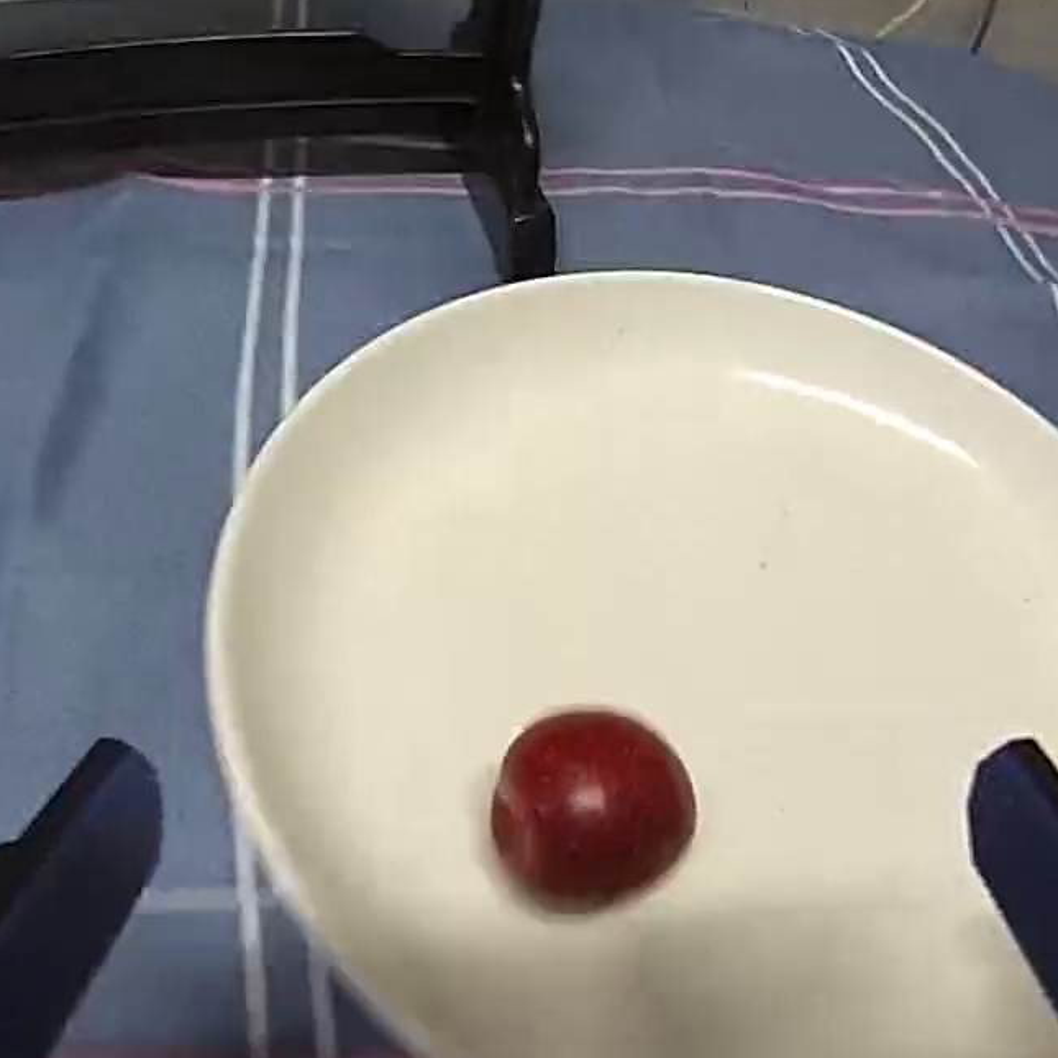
Which lateral direction should the white plate @ x=727, y=314 be displaced in so that it is horizontally centred in the frame, the camera remaining stationary?
Options: right | left
Answer: left
The dark red fruit @ x=596, y=809 is where the white plate @ x=727, y=314 needs to go. Does it have to move closer to the camera or farther from the camera?
Options: closer | farther
Answer: closer
Considering only the image's vertical axis, to reach the white plate @ x=727, y=314, which way does the dark red fruit @ x=596, y=809 need to move?
Options: up | down
Answer: up
Does the dark red fruit @ x=596, y=809 have a width larger than 0.061 metres?
Options: No | Yes
Answer: No
